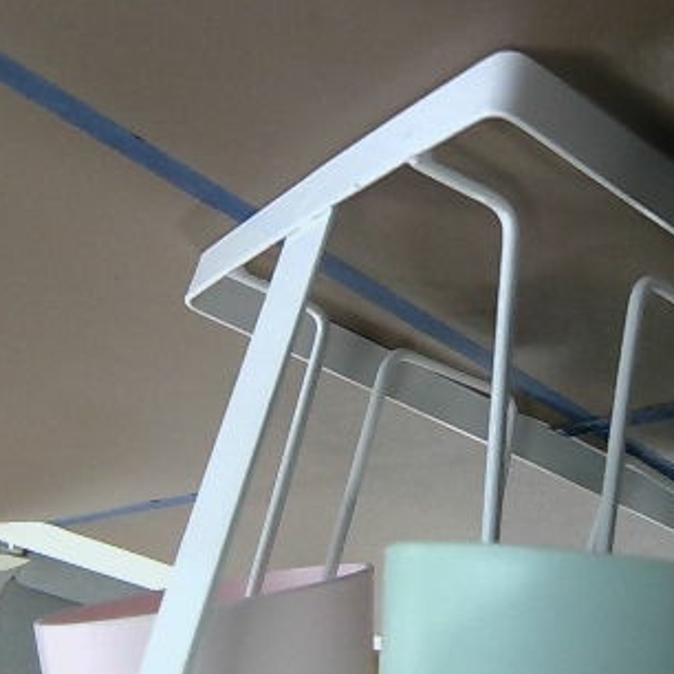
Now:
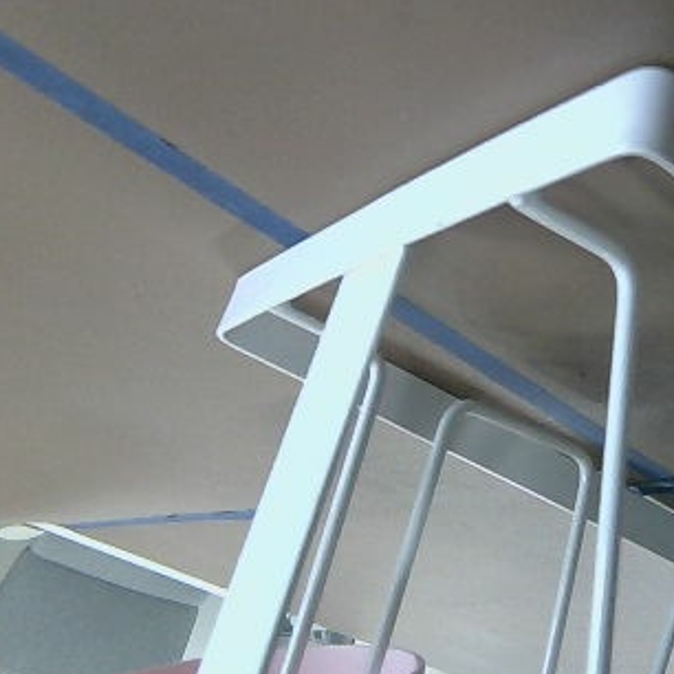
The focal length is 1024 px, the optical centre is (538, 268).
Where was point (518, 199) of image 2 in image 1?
[414, 159]
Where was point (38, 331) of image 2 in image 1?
[27, 318]
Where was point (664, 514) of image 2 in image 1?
[589, 453]
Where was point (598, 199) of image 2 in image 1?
[484, 162]
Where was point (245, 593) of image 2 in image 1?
[214, 486]
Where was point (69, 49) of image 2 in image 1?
[52, 60]
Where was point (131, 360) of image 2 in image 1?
[111, 340]
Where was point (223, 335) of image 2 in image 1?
[190, 303]
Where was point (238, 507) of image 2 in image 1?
hidden
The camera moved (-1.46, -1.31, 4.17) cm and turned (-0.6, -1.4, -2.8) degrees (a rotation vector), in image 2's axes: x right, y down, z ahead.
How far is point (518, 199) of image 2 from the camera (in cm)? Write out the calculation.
In image 1: (414, 159)
Lens distortion: small
Without the rotation = (414, 159) rotated by (0.6, 1.4, 2.8) degrees = (445, 143)
Disparity in x = 445 - 518 = -73 px
Pixels from centre = 445 - 538 = -93 px
Depth = (focal length × move right - pixels from centre × move ahead) / disparity = (1024 × (-1.46) - (-93) × 4.17) / (-73) = (-1495.04 - (-387.81)) / (-73) = -1107.23 / (-73) = 15.2 cm
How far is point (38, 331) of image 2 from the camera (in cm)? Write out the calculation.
In image 1: (27, 318)
Lens distortion: small
Without the rotation = (27, 318) rotated by (0.6, 1.4, 2.8) degrees = (56, 283)
Disparity in y = 283 - 331 = -48 px
Pixels from centre = 283 - 268 = 15 px
Depth = (focal length × move down - pixels from centre × move ahead) / disparity = (1024 × (-1.31) - 15 × 4.17) / (-48) = (-1341.44 - 62.55) / (-48) = -1403.99 / (-48) = 29.2 cm
